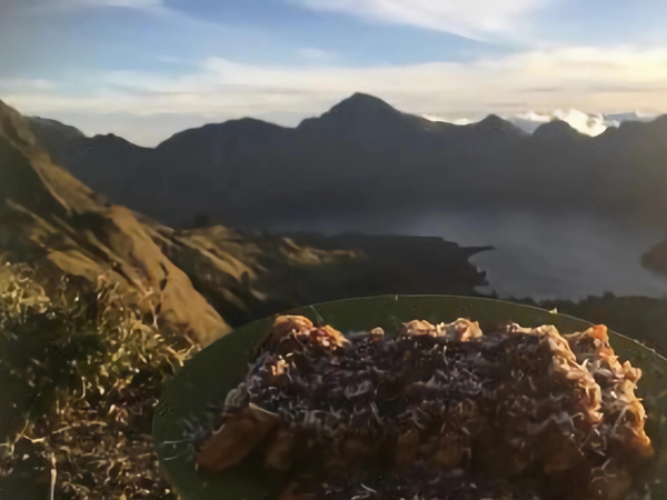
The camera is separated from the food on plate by 38.4 cm.
